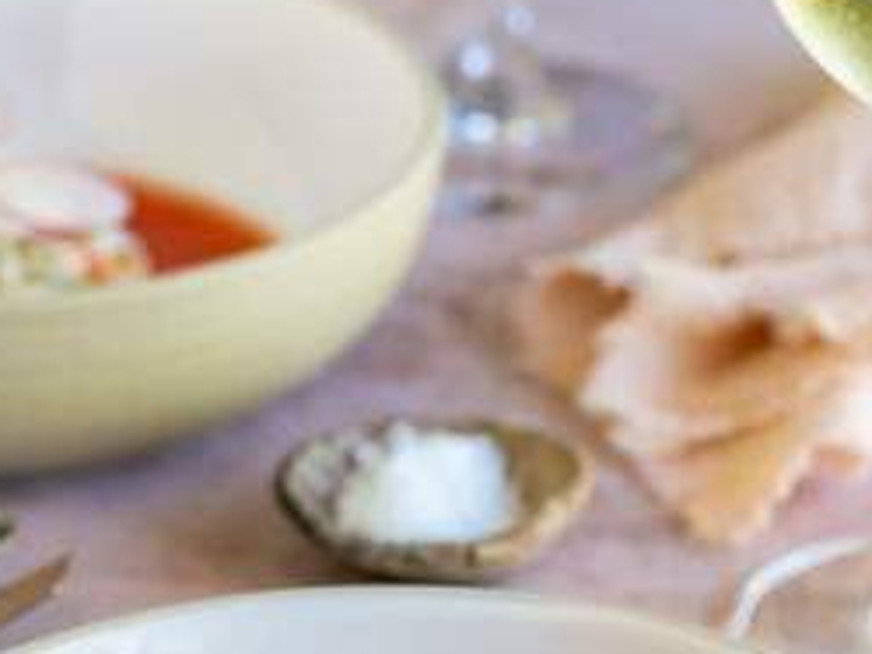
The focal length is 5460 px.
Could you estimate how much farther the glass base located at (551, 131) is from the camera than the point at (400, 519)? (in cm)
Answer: It's 25.2 centimetres farther away.
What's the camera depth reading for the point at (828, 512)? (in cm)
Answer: It's about 115.0 centimetres away.
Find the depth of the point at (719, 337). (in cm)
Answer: Somewhere near 119.2 centimetres.
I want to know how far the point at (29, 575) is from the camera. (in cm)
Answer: 109.8 centimetres.
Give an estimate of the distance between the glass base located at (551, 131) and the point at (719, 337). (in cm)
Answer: I get 17.0 centimetres.
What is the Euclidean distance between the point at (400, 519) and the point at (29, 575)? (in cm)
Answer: Around 7.6 centimetres, point to point.
